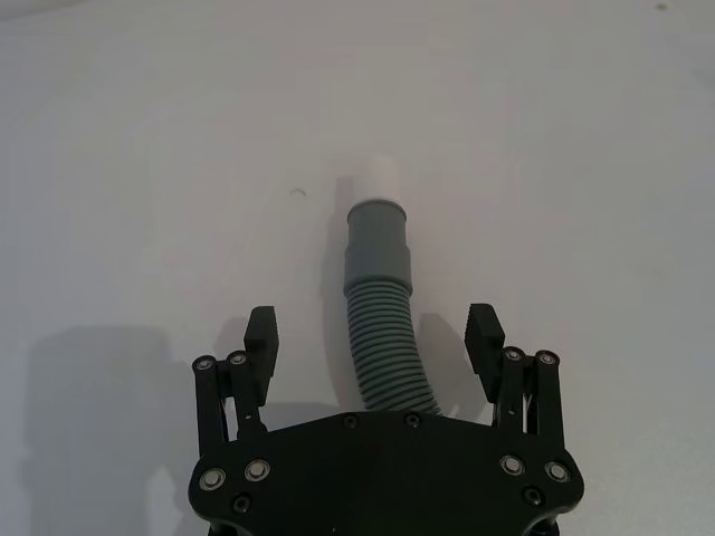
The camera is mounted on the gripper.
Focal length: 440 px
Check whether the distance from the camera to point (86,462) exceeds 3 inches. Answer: yes
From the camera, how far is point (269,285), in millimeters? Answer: 204 millimeters
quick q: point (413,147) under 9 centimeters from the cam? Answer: no
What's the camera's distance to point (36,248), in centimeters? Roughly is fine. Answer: 21 centimeters
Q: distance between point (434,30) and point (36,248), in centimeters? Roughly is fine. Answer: 24 centimeters
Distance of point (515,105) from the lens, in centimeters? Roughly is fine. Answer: 23 centimeters
